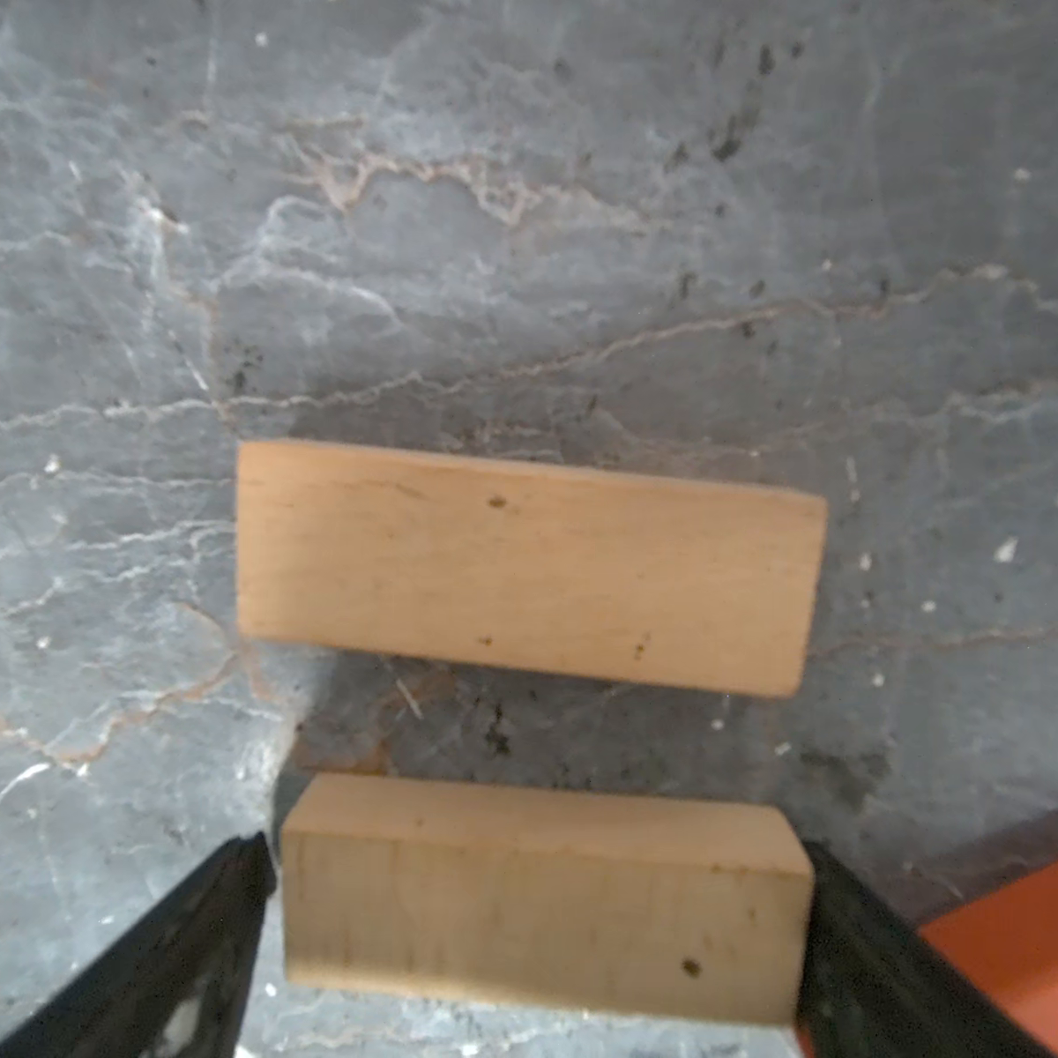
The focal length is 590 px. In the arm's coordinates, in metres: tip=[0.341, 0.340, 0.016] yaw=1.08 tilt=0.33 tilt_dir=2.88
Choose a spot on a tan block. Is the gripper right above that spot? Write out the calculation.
Tan block: pixel (545, 902)
Going straight down, the gripper lands at: (519, 869)
Gap right in the image ≈ 0.005 m
Gap up in the image ≈ 0.007 m (measured parallel to the ground, though from here the point appears below the landing spot)
Image right, in the arm's axes = (cos(yaw), sin(yaw)) = (cos(1.08), sin(1.08)) = (0.471, 0.882)
Image up, in the arm's axes = (-sin(yaw), cos(yaw)) = (-0.882, 0.471)
Move = gap right * image right + gap up * image up = 0.005 * (0.471, 0.882) + 0.007 * (-0.882, 0.471) = (-0.004, 0.008) m
Target = tip + move = (0.341, 0.340) + (-0.004, 0.008) = (0.337, 0.348) m
Length of the move = sqrt((-0.004)^2 + 0.008^2) = 0.009 m
Lined up (within 0.02 m)? 0.009 < 0.02, so yes
